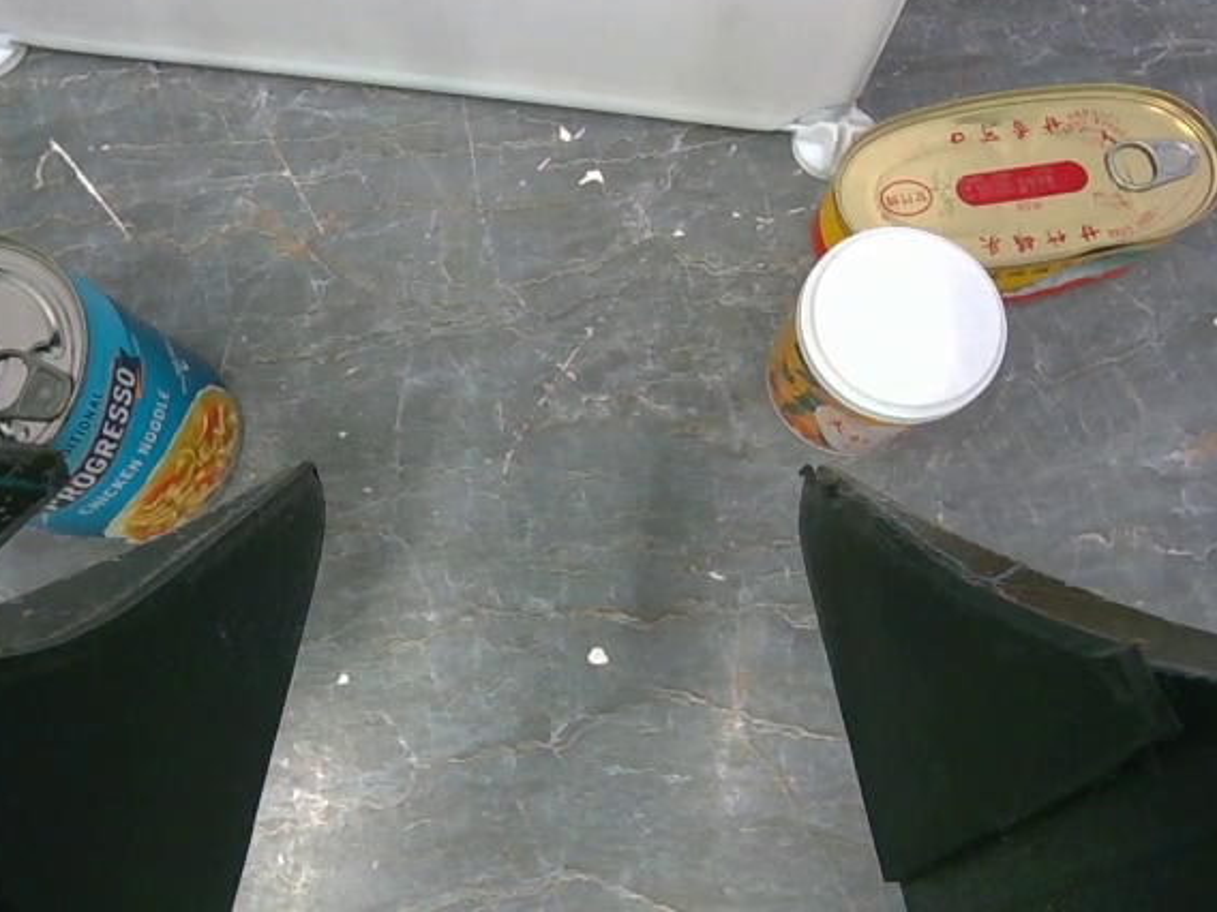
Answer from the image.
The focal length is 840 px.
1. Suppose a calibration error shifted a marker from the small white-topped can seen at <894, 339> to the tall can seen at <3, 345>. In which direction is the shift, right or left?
left
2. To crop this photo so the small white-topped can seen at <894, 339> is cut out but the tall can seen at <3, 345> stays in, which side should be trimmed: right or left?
right
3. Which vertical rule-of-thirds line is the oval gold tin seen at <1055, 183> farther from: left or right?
left
